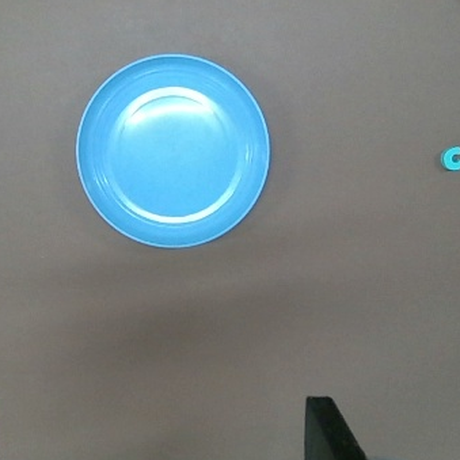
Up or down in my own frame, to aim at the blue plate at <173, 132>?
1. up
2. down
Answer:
1. up
